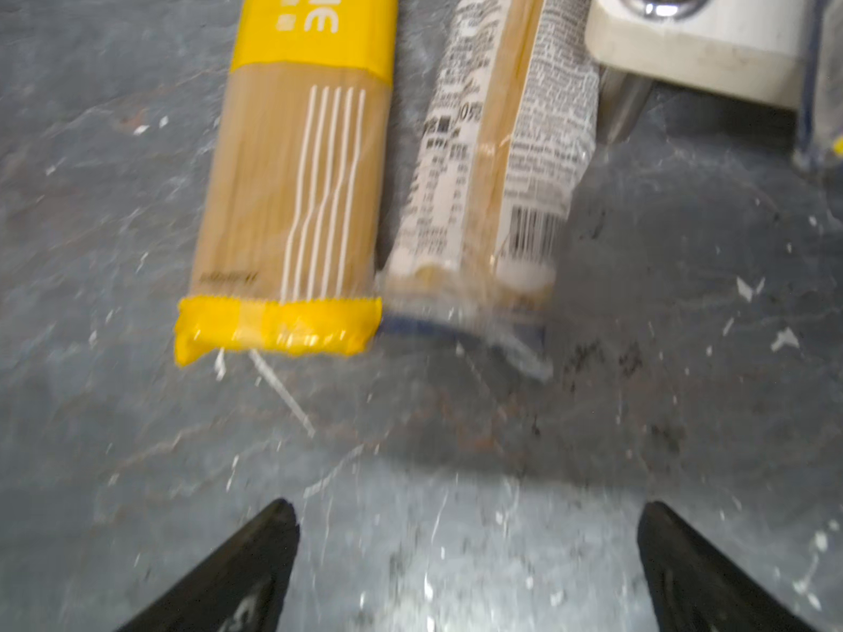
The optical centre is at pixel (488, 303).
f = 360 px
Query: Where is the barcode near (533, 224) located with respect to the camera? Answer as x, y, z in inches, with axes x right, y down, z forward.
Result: (1.0, -1.2, 5.5)
